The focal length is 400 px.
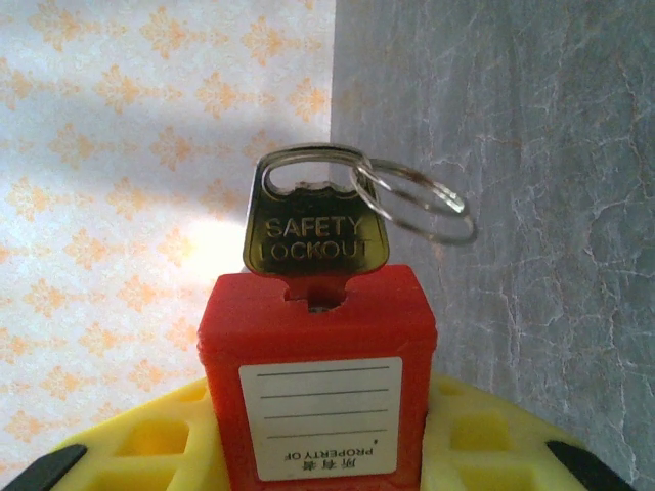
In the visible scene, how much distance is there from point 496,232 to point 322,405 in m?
0.18

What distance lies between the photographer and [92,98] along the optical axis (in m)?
0.51

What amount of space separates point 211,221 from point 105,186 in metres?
0.15

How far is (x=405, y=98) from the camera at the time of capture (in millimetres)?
327

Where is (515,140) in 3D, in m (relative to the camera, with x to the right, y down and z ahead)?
(0.097, -0.053, 0.202)

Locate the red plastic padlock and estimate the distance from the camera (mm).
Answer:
(317, 389), 67 mm

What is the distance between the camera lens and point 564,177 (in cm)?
17.2

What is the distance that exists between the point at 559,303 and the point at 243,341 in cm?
16.3

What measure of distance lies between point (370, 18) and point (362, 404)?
0.42 m

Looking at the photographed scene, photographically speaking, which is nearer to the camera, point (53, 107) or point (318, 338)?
point (318, 338)

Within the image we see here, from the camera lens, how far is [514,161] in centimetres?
20.3

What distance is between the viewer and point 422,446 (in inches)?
2.88

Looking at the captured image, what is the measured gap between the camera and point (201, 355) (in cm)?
6.4

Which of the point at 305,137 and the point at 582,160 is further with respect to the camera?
the point at 305,137

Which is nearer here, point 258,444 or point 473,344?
point 258,444

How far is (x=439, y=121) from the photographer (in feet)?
0.90

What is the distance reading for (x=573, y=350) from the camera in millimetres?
169

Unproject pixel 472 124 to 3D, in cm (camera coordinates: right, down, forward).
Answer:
(8.9, -7.2, 23.7)
